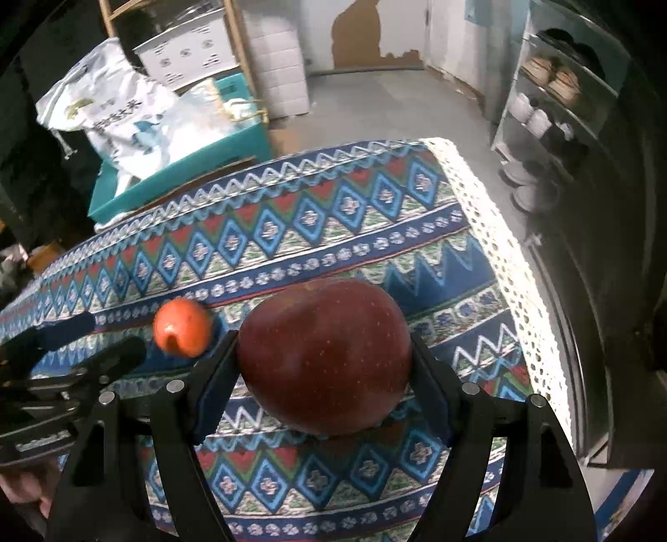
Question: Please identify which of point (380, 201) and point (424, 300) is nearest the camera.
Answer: point (424, 300)

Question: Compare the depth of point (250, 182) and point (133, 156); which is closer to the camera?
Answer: point (250, 182)

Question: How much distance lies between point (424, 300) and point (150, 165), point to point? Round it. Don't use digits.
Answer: forty-seven centimetres

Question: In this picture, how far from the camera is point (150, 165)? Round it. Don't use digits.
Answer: thirty-six centimetres

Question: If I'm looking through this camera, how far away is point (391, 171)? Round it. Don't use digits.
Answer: twenty-two centimetres

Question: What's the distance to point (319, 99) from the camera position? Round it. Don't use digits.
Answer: one hundred centimetres

